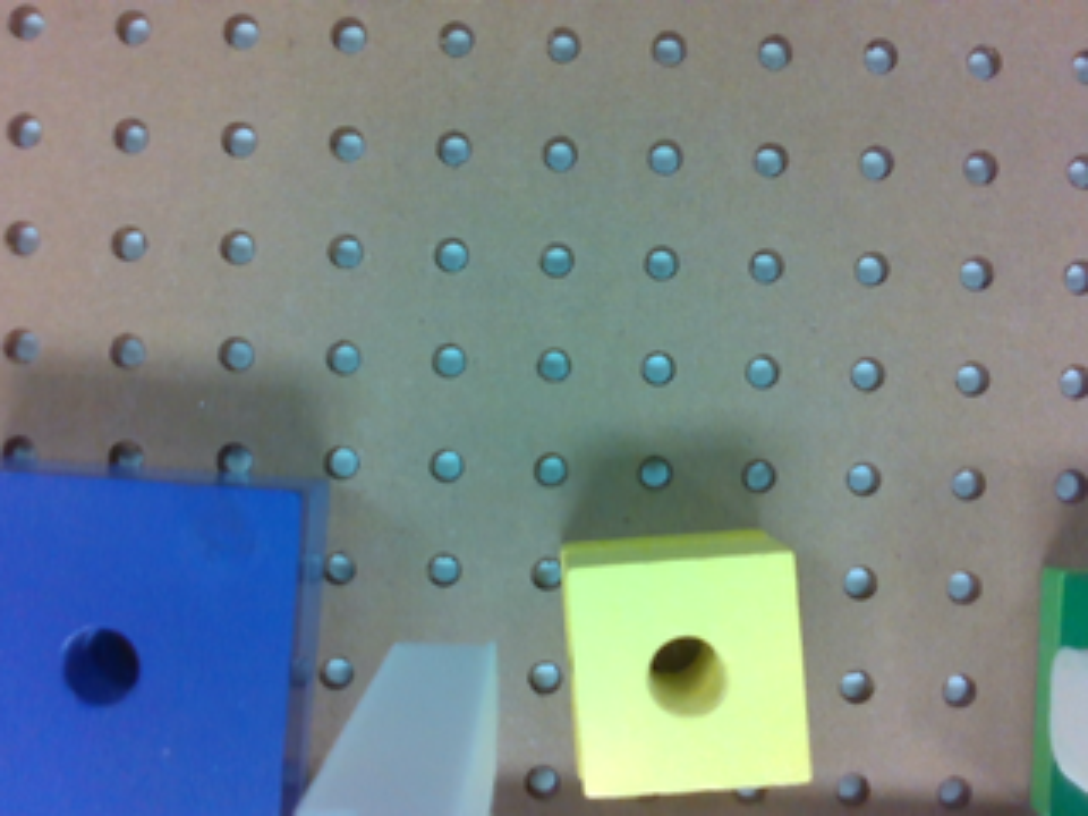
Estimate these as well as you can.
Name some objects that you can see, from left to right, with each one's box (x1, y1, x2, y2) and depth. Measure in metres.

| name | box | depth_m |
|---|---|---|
| blue block | [0, 469, 326, 816] | 0.222 |
| yellow block | [561, 530, 813, 799] | 0.245 |

